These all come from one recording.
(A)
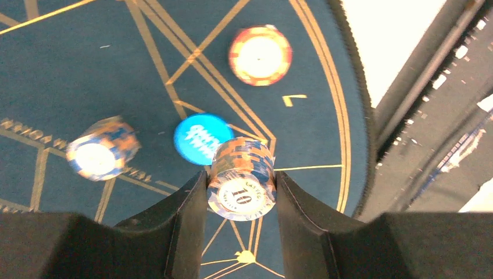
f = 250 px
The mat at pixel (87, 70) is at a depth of 19.4cm.
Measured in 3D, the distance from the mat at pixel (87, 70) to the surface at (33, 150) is 10.2cm.
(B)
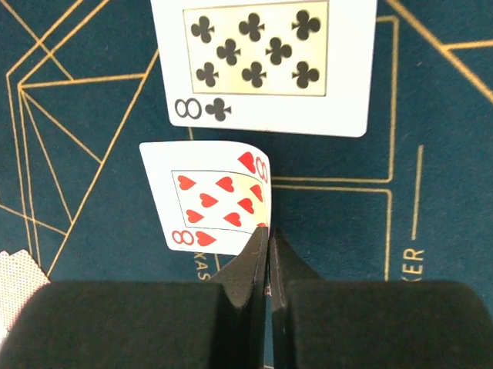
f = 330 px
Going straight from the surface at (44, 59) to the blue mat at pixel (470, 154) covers 19.8cm.
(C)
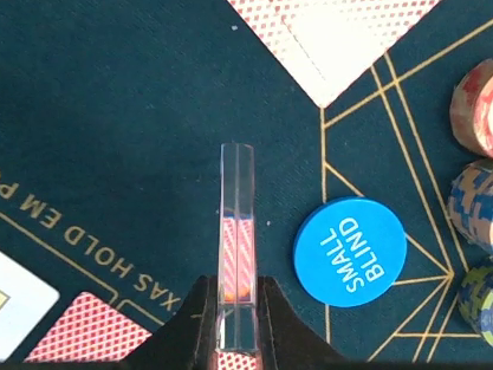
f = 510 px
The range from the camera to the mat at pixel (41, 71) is 18.9cm.
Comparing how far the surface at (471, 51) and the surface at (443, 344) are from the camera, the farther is the surface at (443, 344).
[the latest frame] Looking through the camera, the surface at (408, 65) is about 20.7cm away.
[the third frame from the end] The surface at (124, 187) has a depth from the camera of 25.1cm.
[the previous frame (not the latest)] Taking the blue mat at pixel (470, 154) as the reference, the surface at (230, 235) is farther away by 5.9cm.
